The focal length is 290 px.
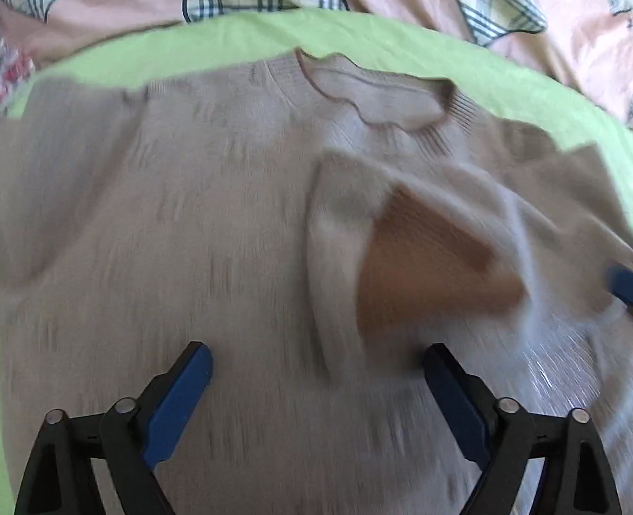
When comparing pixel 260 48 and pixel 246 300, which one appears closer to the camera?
pixel 246 300

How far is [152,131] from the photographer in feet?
0.549

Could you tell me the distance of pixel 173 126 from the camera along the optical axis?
6.73 inches

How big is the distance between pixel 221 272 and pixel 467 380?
0.118 meters

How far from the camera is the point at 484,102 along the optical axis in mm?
262

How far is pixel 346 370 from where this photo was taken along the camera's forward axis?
12.1 cm

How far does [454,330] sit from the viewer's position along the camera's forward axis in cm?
12.7

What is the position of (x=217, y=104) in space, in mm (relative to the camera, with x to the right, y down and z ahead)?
(-73, -112, 181)

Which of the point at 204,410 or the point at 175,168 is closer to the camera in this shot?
the point at 204,410

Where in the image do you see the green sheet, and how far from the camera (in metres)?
(238, 40), 0.238 metres

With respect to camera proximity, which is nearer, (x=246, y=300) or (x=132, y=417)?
(x=132, y=417)

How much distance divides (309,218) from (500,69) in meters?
0.408

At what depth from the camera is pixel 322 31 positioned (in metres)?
0.256

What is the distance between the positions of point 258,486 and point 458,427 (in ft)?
0.283

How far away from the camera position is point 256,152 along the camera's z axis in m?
0.171

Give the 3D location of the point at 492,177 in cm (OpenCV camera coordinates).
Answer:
(14.5, -6.6, 19.9)

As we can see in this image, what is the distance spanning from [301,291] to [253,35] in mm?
288

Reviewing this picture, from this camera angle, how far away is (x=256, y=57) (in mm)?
228
